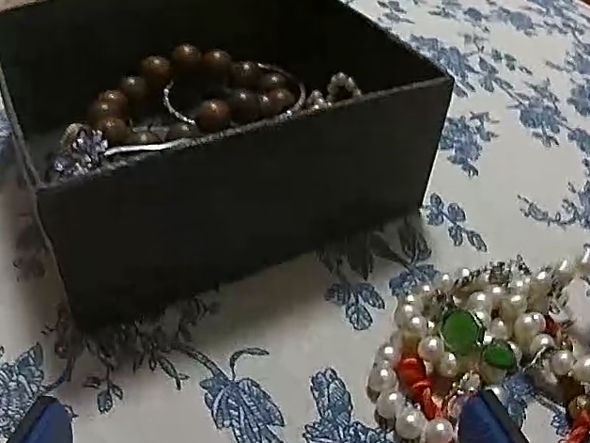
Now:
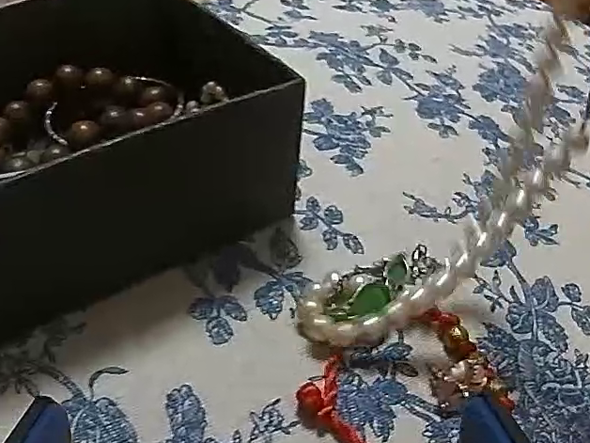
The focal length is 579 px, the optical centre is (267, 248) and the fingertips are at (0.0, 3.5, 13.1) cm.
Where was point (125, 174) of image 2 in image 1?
[264, 156]
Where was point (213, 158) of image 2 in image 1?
[353, 147]
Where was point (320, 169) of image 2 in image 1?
[439, 168]
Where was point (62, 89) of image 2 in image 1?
[178, 69]
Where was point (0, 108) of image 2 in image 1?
[115, 82]
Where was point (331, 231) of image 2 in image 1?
[455, 228]
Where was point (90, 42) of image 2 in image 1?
[203, 25]
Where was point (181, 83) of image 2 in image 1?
[301, 73]
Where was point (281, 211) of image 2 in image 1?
[410, 205]
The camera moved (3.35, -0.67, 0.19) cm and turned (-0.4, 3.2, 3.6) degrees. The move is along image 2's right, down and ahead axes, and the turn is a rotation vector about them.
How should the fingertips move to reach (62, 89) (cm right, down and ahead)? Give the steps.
Match in image 1: (178, 69)
Lens distortion: too large to triangulate
Depth ≈ 23.4 cm
Right of the camera ≈ -8.9 cm
Down from the camera ≈ -6.9 cm
Offset = (right, down, depth) - fingertips = (-8.9, -6.9, 23.4) - (0.0, 3.5, 13.1) = (-8.9, -10.4, 10.3) cm
Is that point where the fingertips would close? no
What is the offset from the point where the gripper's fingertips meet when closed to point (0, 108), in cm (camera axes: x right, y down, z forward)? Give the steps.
Match in image 1: (115, 82)
Lens distortion: too large to triangulate
Depth ≈ 23.1 cm
Right of the camera ≈ -11.8 cm
Down from the camera ≈ -6.2 cm
Offset = (right, down, depth) - fingertips = (-11.8, -6.2, 23.1) - (0.0, 3.5, 13.1) = (-11.8, -9.7, 10.0) cm
Is that point where the fingertips would close? no
